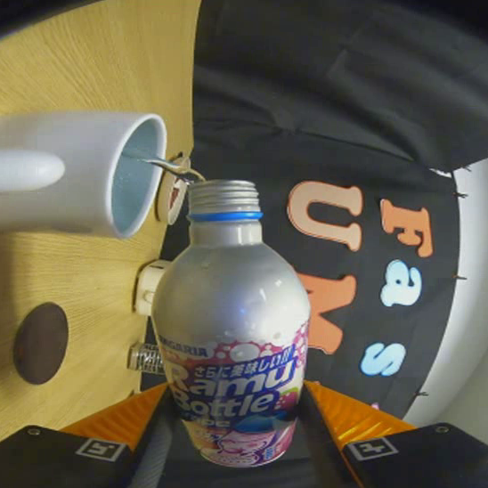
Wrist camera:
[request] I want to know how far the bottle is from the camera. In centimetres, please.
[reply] 9.1 cm
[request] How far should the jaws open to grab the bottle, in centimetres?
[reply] 5.7 cm
